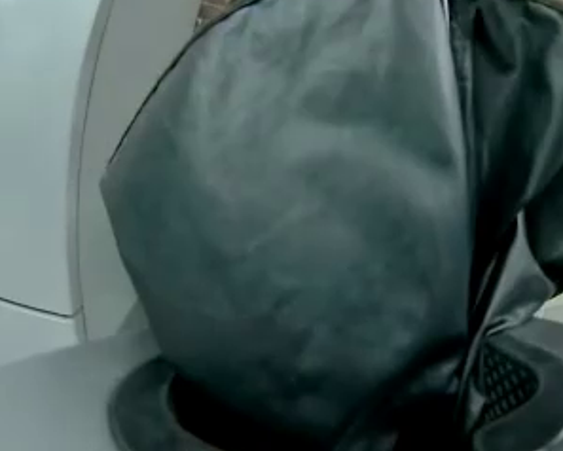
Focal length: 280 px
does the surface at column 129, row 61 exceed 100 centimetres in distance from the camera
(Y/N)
N
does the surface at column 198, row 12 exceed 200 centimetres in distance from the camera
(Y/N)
N
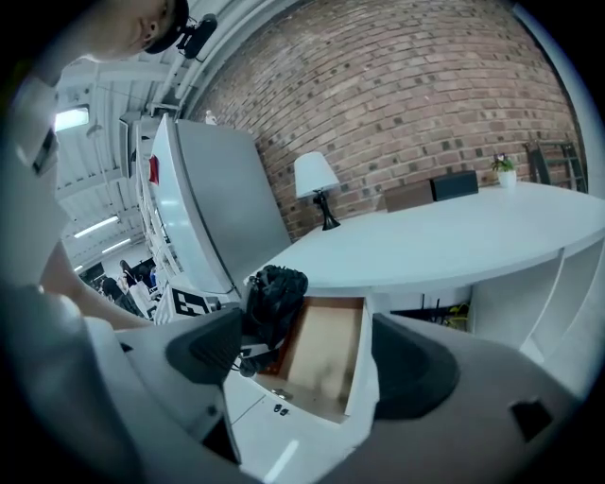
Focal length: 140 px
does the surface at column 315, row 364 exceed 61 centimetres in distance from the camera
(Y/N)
N
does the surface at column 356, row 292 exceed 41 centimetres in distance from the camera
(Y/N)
N
